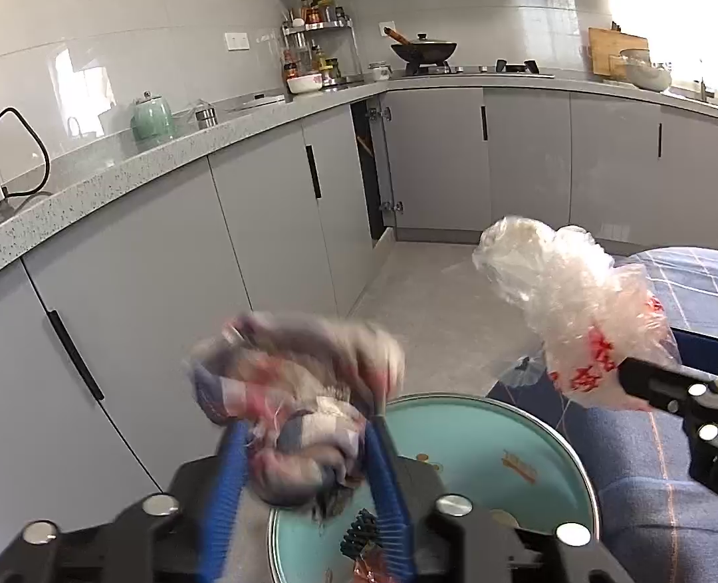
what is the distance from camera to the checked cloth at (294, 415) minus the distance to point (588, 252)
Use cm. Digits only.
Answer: -5.9
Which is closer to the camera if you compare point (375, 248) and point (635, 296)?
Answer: point (635, 296)
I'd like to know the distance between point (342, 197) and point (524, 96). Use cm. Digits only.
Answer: 93.8
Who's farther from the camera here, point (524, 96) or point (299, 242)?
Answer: point (524, 96)
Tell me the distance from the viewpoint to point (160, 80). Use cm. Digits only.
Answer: 118.5
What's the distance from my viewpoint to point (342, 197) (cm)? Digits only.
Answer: 127.9
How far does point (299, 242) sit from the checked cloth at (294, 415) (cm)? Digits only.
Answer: 92.9
